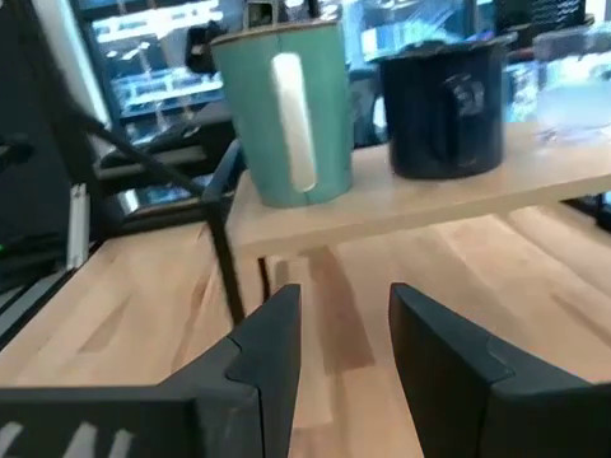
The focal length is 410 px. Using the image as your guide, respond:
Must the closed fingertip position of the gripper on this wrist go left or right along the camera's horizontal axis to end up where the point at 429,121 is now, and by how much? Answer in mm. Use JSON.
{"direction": "right", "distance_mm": 73}

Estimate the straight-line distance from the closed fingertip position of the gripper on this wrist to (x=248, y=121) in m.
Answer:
0.201

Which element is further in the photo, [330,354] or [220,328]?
[220,328]

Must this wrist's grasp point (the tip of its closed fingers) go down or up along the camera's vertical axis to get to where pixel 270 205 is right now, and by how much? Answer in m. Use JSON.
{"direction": "up", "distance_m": 0.037}

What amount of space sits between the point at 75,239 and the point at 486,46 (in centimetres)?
67.4

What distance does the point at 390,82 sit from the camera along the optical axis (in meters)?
0.289

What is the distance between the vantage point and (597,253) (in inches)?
17.38

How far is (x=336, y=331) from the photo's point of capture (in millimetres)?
396

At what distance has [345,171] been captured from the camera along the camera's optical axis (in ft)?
1.011

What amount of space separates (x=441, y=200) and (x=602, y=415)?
0.772 ft

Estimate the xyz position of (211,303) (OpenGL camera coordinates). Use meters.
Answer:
(-0.109, -0.087, -0.486)

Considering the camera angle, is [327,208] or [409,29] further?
[409,29]

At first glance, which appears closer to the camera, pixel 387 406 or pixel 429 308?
pixel 429 308

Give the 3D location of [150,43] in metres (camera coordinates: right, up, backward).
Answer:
(-1.333, 1.599, -3.565)

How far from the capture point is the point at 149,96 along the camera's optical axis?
3.699 metres

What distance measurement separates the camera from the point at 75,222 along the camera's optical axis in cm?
70.2

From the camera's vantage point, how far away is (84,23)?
11.377 feet

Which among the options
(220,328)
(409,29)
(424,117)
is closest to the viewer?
(424,117)

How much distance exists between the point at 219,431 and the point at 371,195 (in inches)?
10.57

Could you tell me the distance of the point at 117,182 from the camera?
3.416 ft

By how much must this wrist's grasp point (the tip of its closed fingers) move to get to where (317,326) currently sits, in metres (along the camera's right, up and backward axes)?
(0.000, -0.077, -0.299)

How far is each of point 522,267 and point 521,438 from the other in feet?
1.446

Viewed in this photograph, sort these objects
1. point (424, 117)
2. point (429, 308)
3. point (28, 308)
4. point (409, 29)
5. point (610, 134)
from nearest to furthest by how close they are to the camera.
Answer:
point (429, 308)
point (424, 117)
point (610, 134)
point (28, 308)
point (409, 29)

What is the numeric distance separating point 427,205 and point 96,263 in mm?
580

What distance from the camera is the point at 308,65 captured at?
258 millimetres

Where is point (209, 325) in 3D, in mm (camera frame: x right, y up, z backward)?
(-103, -103, -443)

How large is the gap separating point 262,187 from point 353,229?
85mm
